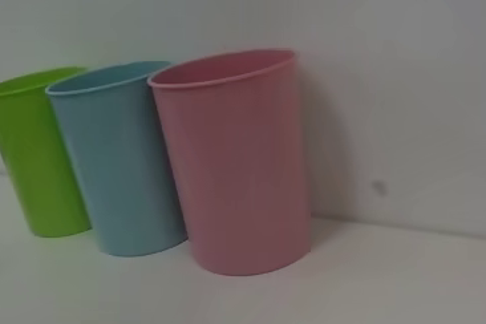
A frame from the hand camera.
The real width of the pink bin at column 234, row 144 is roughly 5 inches.
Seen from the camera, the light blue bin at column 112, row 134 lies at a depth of 23 inches.
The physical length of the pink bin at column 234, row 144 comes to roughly 10 inches.
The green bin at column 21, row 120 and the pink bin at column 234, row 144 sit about 13 inches from each other.
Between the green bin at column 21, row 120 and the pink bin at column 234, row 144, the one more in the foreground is the pink bin.
